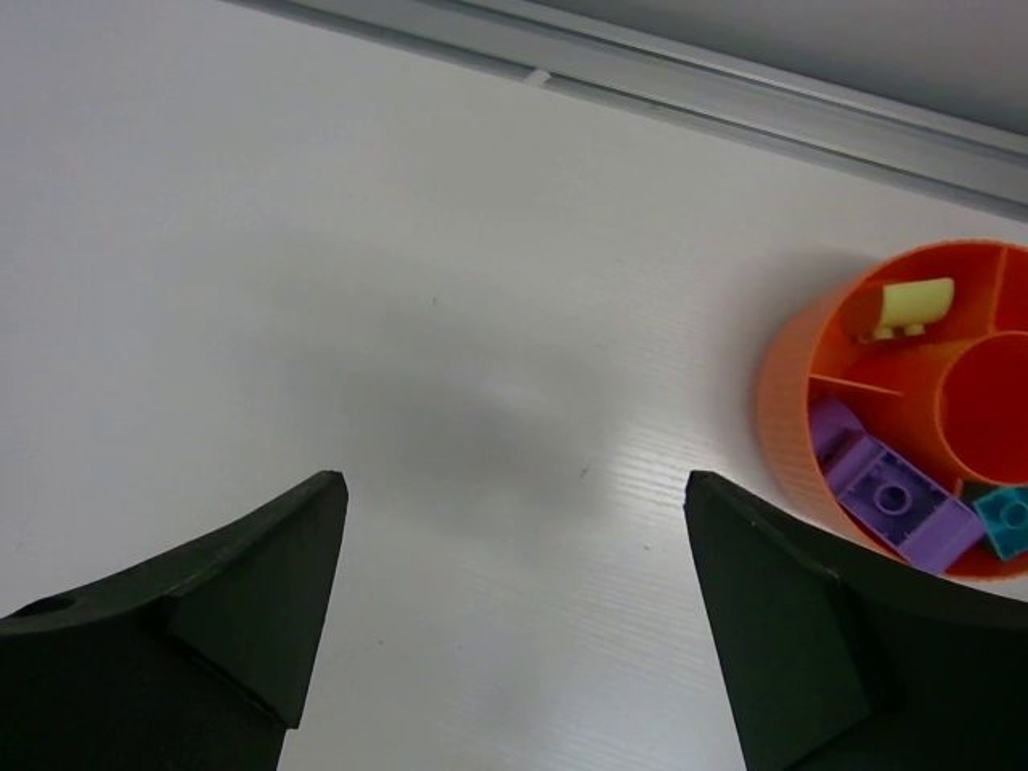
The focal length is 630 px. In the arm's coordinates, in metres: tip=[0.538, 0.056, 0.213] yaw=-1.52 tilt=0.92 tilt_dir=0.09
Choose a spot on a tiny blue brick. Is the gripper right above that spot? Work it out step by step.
Tiny blue brick: at (1001, 509)
Where the gripper would land: (536, 453)
Gap right in the image ≈ 0.214 m
Gap up in the image ≈ -0.026 m
Image right, in the arm's axes = (cos(yaw), sin(yaw)) = (cos(-1.52), sin(-1.52)) = (0.051, -0.999)
Image up, in the arm's axes = (-sin(yaw), cos(yaw)) = (0.999, 0.051)
Move = gap right × image right + gap up × image up = 0.214 × (0.051, -0.999) + (-0.026) × (0.999, 0.051) = (-0.015, -0.215) m
New position = tip + move = (0.538, 0.056) + (-0.015, -0.215) = (0.523, -0.159) m
Distance to move = √((-0.015)² + (-0.215)²) = 0.216 m
Lined up (within 0.02 m)? 0.216 ≥ 0.02, so no
